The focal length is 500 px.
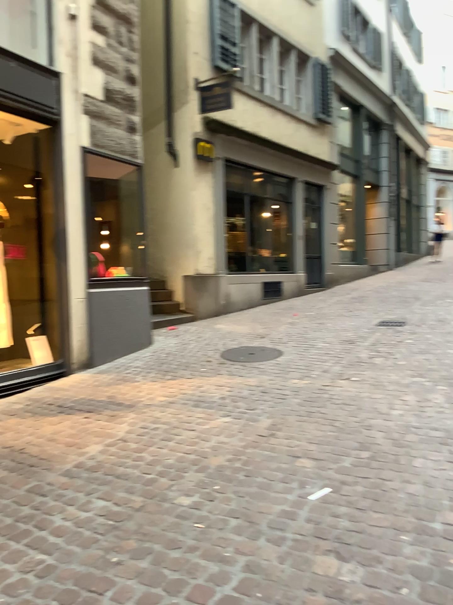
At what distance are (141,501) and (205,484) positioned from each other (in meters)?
0.35

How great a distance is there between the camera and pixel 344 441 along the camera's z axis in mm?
3092

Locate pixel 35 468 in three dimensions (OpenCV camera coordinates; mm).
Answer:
(-1155, 1043, 3037)

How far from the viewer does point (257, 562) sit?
6.61ft

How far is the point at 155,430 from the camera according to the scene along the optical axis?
352 centimetres

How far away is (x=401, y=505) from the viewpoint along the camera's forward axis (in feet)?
7.63

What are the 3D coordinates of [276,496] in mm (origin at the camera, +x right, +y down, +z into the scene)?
(254, 1006, 2514)

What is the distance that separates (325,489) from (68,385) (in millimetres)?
3003

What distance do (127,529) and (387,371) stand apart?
2936mm

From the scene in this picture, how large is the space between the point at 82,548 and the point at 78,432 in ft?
4.65

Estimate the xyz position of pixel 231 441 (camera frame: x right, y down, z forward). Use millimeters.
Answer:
(37, 944, 3236)

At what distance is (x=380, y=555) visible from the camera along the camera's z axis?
1.99 m

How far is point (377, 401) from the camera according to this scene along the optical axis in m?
3.74

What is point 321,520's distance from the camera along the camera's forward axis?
2271mm

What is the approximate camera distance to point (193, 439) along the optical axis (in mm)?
3312

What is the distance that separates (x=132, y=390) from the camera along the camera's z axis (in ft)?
14.8
